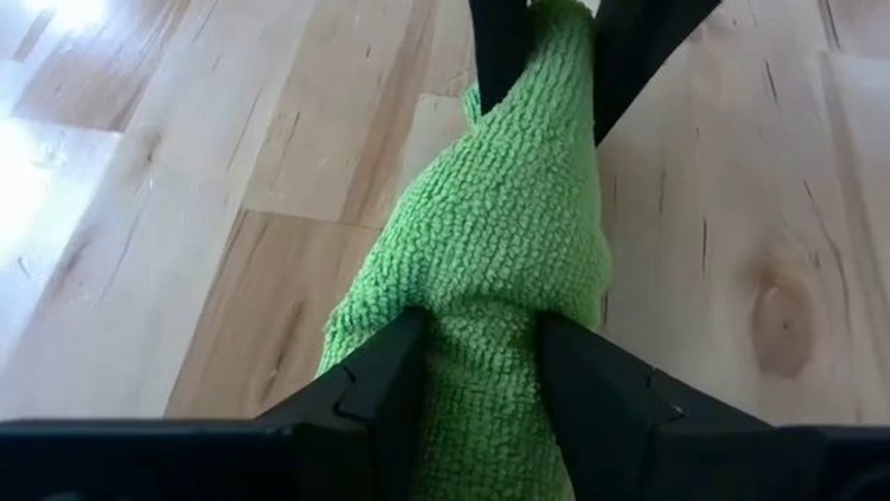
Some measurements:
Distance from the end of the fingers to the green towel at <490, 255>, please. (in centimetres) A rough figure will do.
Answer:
2cm
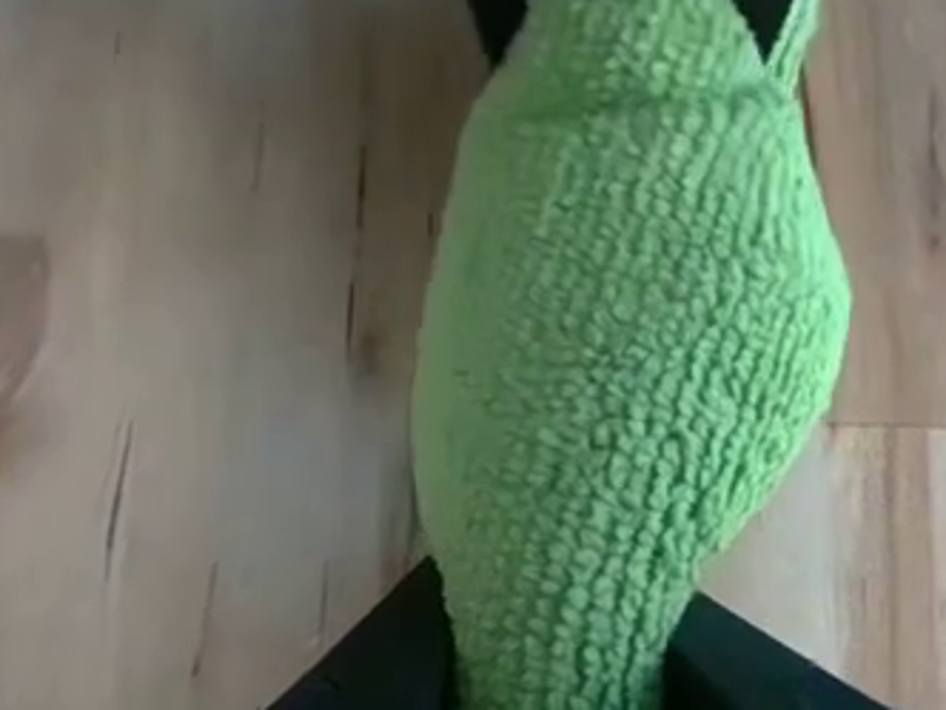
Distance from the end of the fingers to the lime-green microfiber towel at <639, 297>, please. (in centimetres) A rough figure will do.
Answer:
4cm
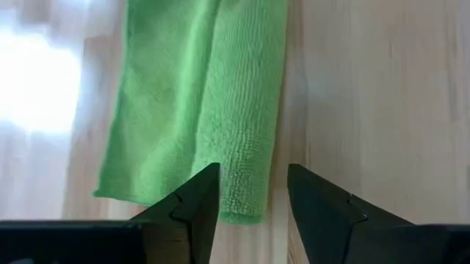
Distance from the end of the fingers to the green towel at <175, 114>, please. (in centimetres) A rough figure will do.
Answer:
8cm
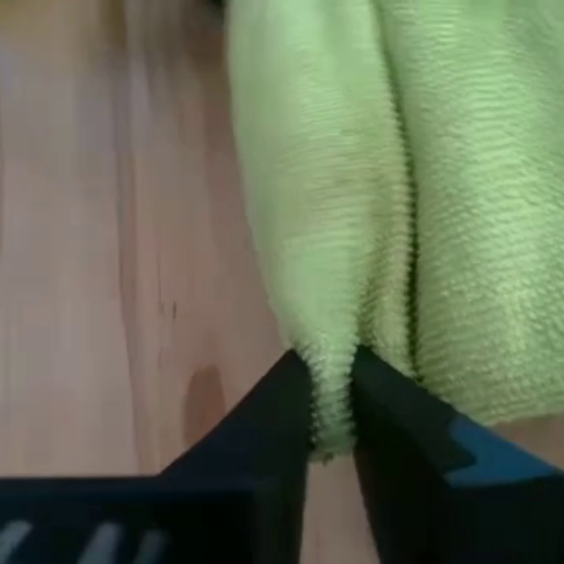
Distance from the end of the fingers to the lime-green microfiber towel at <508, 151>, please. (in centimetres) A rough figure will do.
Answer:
6cm
